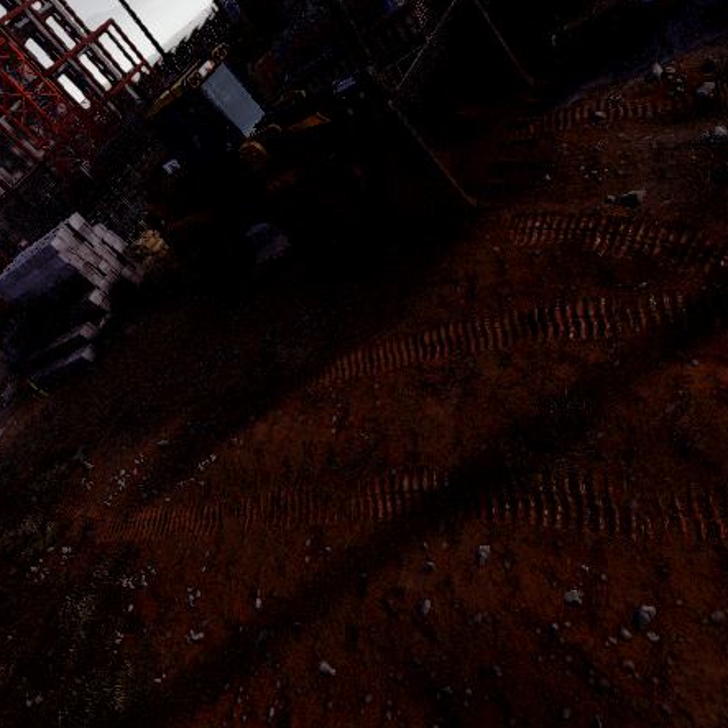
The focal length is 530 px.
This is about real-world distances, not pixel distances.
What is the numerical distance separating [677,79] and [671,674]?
9222 mm

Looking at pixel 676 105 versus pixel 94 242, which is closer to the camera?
pixel 676 105

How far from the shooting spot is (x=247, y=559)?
24.8 feet

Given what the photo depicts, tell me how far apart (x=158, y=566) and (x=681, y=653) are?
25.2 feet

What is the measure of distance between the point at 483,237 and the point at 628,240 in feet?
8.10

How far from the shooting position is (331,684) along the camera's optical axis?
5.64 meters

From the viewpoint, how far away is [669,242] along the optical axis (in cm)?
692

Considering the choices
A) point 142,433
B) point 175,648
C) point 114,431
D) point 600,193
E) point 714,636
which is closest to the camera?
point 714,636

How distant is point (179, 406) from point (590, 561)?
950 centimetres

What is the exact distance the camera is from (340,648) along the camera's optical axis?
229 inches

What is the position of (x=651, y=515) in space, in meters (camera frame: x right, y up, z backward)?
(2.77, -1.47, -4.90)

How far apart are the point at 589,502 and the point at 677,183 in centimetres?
507

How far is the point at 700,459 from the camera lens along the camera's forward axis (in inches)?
196

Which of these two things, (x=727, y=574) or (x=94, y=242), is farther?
(x=94, y=242)

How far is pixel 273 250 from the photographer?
14.8 m

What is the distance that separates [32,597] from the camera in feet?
33.4

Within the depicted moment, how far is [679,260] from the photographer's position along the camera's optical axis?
22.0ft

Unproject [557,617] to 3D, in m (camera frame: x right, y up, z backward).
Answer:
(1.82, -2.39, -4.70)

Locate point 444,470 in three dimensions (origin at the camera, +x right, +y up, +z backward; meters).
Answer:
(1.03, -1.39, -6.59)

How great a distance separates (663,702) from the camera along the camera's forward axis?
391cm

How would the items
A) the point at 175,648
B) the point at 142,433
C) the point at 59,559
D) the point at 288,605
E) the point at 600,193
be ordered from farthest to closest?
1. the point at 142,433
2. the point at 59,559
3. the point at 600,193
4. the point at 175,648
5. the point at 288,605

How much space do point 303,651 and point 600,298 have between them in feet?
19.3

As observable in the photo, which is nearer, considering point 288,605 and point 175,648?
point 288,605
